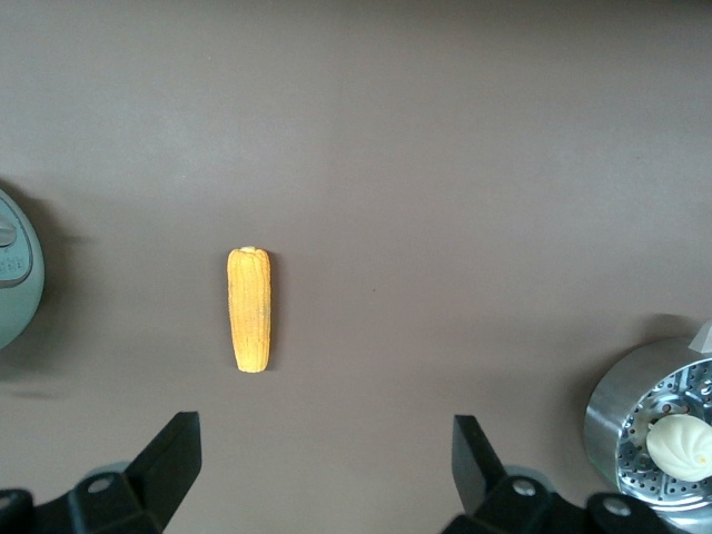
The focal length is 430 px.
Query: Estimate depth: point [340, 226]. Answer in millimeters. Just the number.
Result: 541
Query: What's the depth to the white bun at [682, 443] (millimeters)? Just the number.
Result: 510
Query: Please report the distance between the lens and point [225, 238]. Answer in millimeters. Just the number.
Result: 548
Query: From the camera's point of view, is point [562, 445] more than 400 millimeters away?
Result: yes
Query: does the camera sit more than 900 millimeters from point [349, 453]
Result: no
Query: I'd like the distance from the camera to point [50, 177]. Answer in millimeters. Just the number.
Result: 546
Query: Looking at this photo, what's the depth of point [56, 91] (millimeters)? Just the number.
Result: 533
